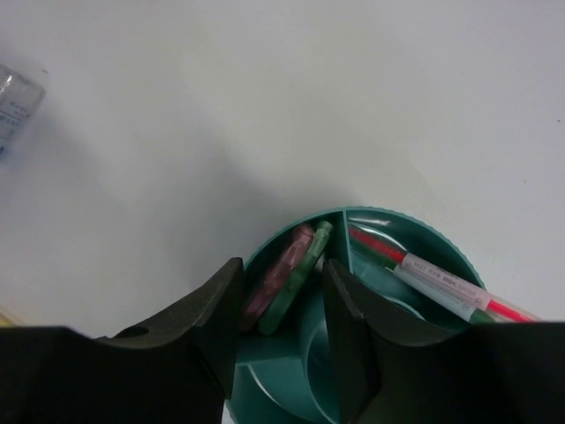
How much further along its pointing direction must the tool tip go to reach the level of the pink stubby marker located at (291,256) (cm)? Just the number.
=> 1.9
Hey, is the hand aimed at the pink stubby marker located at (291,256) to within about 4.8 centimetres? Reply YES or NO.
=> YES.
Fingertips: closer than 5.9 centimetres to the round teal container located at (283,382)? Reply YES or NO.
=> NO.
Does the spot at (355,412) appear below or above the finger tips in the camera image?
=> Below.
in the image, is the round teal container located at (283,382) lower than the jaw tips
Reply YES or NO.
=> YES.
